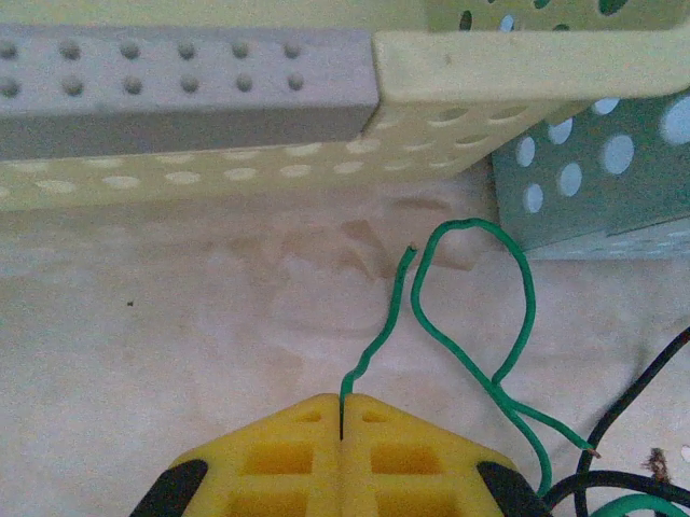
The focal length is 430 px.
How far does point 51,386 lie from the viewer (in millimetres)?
113

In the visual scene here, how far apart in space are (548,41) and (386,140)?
44 millimetres

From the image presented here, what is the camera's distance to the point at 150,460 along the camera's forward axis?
11.5 cm

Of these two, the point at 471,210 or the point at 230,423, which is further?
the point at 471,210

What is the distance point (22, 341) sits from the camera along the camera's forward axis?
11.3cm

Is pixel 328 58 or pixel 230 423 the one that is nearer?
pixel 328 58

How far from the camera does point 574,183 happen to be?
10.9cm

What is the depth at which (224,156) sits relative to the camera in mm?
98

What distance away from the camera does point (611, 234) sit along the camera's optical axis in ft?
0.327

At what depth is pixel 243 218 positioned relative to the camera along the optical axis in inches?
5.18

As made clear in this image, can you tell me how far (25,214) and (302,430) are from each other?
0.339ft

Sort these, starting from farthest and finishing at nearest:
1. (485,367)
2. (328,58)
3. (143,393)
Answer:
(485,367)
(143,393)
(328,58)

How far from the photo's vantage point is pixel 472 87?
5.8cm

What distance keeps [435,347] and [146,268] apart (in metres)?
0.092

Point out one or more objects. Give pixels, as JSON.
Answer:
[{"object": "green cable", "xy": [380, 336]}, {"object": "black cable", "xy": [636, 388]}]

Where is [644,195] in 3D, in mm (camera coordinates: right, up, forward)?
(65, 14, 90)

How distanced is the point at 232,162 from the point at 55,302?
0.065 metres

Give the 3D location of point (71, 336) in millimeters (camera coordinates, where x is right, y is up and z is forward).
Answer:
(-73, -21, 116)
